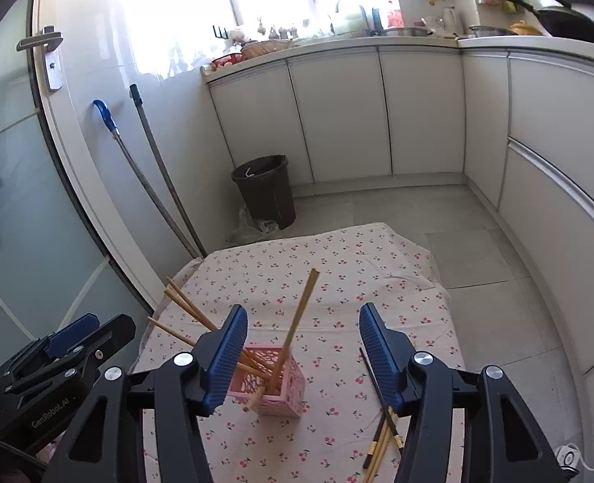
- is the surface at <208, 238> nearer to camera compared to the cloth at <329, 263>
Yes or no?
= No.
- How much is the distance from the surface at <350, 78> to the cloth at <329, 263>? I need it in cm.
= 87.6
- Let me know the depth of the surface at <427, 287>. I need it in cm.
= 43.1
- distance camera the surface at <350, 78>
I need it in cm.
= 92.9
